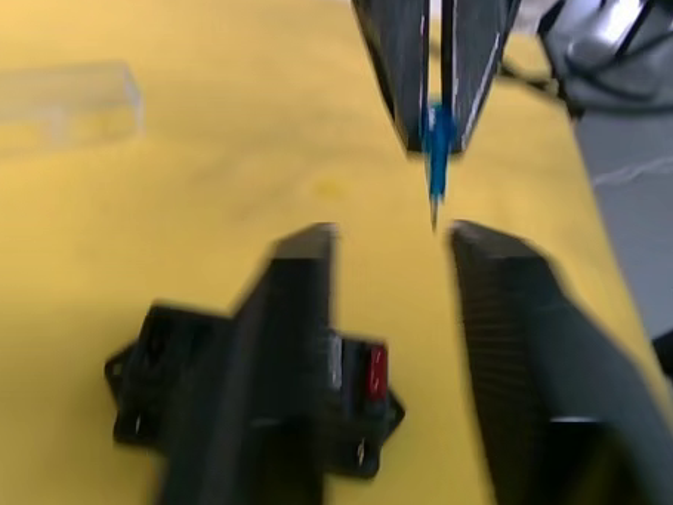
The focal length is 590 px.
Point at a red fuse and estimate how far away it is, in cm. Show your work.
Position in the image: (376, 385)
Endpoints: (376, 347), (376, 400)
Size in the image = 400 − 347 = 53 px
True size ≈ 1.8 cm
Distance = focal length × true size / size in the image = 590 × 1.8 / 53 = 20.0 cm
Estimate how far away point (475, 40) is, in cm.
9.6
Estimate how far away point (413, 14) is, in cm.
9.8
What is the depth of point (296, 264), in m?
0.082
